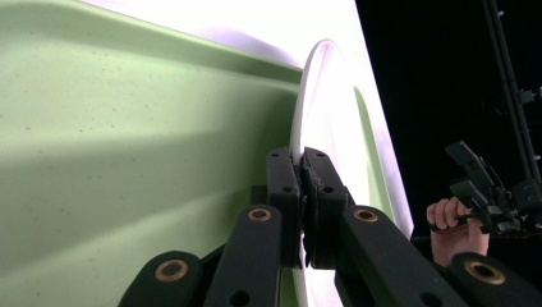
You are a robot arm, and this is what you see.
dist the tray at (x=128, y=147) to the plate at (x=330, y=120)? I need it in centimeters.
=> 16.5
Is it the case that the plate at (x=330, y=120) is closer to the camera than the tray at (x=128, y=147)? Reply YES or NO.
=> NO
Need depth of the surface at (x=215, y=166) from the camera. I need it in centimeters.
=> 13.1
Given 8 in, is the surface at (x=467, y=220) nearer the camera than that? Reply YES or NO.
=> NO
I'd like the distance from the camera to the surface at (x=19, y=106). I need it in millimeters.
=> 73
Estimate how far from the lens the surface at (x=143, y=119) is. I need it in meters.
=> 0.103
